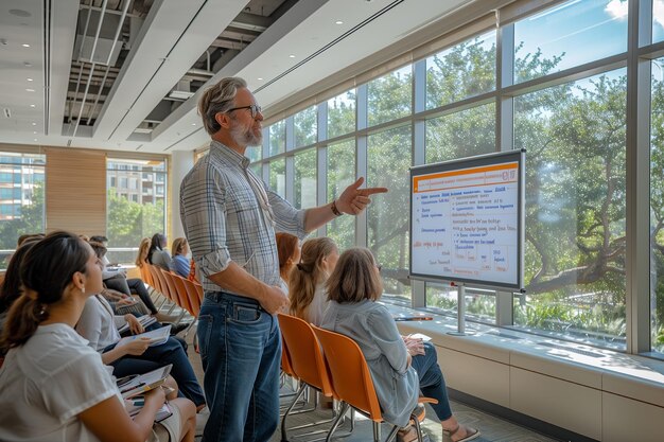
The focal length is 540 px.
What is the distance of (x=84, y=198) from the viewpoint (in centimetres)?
1315

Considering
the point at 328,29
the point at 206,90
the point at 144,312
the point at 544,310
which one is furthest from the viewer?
the point at 144,312

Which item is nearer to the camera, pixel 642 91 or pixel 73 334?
pixel 73 334

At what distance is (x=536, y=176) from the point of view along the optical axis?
14.3 feet

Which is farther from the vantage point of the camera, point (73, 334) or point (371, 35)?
point (371, 35)

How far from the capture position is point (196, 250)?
5.44 ft

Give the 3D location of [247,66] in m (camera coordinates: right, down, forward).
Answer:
(-1.00, -1.83, 6.32)

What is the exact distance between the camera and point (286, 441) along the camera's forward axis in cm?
332

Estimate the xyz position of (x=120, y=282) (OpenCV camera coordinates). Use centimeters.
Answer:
(-270, 79, 683)

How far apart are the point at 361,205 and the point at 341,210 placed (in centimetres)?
8

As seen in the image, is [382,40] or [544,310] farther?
[382,40]

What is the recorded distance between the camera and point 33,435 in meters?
1.30

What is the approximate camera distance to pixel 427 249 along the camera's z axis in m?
4.55

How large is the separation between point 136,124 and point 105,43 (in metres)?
4.31

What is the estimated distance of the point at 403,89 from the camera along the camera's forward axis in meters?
5.91

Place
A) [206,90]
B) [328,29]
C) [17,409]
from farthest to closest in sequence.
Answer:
1. [328,29]
2. [206,90]
3. [17,409]

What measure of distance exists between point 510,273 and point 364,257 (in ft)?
4.80

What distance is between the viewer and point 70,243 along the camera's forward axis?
1497 millimetres

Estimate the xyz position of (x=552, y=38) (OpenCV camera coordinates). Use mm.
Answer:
(1743, -1445, 4238)

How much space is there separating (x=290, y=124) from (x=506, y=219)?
17.7 feet

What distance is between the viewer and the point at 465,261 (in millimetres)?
4164

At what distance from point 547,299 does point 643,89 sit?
5.49 feet

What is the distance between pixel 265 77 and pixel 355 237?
7.70 ft
